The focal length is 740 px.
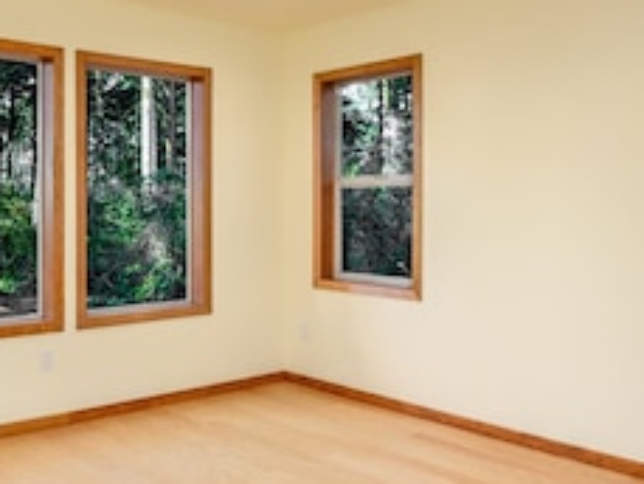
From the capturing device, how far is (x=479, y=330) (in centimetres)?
438

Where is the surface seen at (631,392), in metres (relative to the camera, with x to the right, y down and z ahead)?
(1.37, 0.68, 3.88)

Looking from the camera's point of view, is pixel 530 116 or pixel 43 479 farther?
pixel 530 116

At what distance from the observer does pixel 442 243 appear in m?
4.49

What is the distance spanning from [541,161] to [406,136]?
91 centimetres

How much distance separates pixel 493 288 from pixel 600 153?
2.94ft

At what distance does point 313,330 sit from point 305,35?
204 cm

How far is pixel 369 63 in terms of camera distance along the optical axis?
4752 millimetres

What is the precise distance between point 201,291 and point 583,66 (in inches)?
101

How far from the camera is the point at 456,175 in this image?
4427 mm

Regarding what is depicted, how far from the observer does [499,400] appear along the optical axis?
4.30 metres

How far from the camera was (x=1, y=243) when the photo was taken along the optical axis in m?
3.92

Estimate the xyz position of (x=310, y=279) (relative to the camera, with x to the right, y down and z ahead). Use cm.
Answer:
(-13, 25, 518)

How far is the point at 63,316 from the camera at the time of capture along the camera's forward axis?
405 centimetres

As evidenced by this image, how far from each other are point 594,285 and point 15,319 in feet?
9.88

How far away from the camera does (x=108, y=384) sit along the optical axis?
169 inches

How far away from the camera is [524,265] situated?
419 cm

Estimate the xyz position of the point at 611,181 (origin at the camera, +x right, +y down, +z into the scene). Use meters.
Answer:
(1.32, -0.31, 3.89)

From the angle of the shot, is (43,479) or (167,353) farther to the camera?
(167,353)

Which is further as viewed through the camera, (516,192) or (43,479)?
(516,192)

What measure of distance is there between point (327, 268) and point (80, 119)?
1.98 meters
